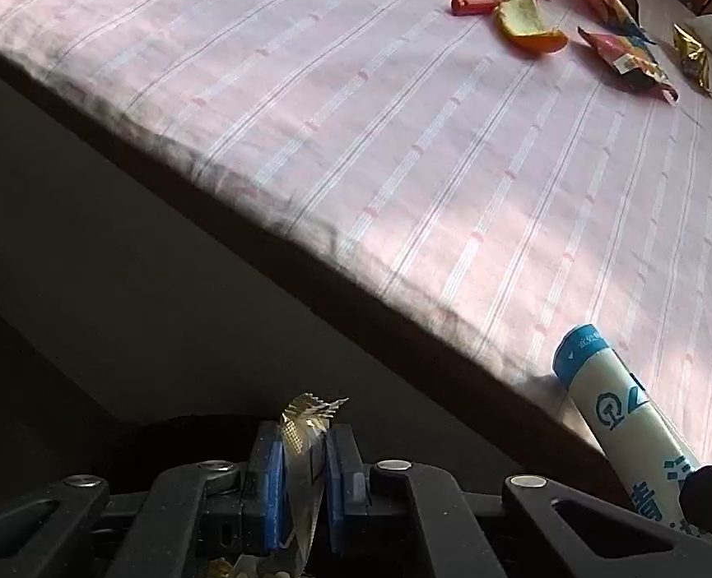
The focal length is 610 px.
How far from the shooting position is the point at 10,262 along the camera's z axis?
0.580 metres

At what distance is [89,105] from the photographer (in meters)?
0.239

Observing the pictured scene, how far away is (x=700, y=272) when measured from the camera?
32.5cm

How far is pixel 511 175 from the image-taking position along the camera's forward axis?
29.8 centimetres

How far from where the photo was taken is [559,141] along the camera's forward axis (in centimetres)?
32.8

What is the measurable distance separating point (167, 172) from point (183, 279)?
0.551ft

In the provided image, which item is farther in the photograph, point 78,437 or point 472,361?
point 78,437

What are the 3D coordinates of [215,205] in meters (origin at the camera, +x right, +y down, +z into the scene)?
(-0.057, -0.034, 0.246)

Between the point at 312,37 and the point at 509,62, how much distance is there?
12.3 cm

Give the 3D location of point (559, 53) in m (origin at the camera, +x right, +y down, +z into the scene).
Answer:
(0.139, -0.158, 0.378)

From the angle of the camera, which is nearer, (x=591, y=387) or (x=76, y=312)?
(x=591, y=387)

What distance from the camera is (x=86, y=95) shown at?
0.784 ft

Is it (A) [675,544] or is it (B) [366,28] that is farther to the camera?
(B) [366,28]

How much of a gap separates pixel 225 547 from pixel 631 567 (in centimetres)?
6.7

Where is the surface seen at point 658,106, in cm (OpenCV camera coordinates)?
(22.4, -13.3, 39.9)

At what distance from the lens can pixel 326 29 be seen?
30.6cm

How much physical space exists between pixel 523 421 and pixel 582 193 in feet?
0.439

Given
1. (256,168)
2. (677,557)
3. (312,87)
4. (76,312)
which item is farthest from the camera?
(76,312)

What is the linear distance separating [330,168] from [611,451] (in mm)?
164

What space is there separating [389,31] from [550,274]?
0.161 metres

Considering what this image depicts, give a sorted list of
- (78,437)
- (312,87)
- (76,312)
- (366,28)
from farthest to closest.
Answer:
(78,437)
(76,312)
(366,28)
(312,87)

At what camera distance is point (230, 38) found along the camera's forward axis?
0.278 m

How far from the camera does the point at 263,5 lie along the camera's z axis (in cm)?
29.8
